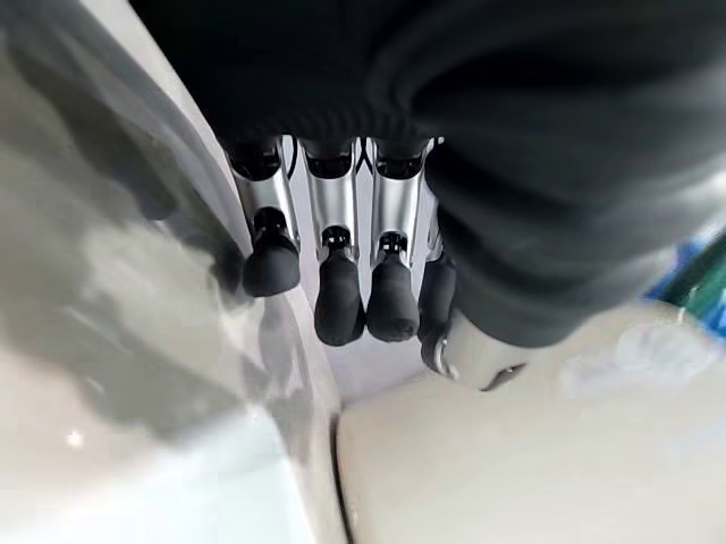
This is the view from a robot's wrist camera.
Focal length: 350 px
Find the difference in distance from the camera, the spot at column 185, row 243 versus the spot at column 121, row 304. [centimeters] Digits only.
2.7
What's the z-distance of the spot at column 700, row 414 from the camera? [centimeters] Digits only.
16.1
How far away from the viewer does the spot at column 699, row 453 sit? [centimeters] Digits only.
15.1
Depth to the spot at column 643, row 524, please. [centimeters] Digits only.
13.6
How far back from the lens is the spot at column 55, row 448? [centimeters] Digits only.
4.6
